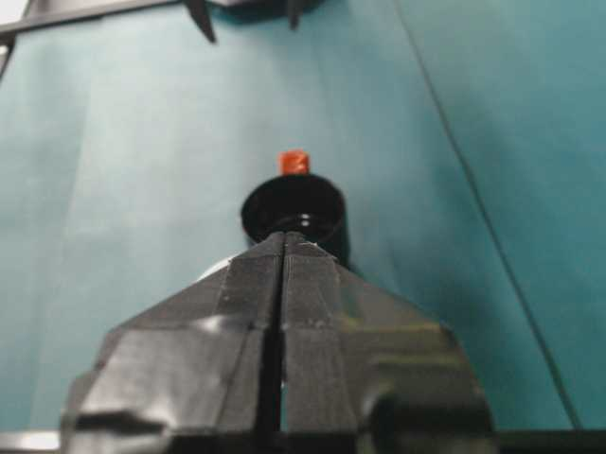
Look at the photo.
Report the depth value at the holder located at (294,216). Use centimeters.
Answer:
44.7 centimeters
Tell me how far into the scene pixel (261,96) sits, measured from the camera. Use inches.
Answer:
23.3 inches
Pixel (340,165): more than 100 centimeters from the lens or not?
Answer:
nope
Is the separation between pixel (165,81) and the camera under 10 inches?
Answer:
nope
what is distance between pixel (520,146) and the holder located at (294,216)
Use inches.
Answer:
8.1 inches
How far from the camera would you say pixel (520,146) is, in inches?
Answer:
19.7 inches
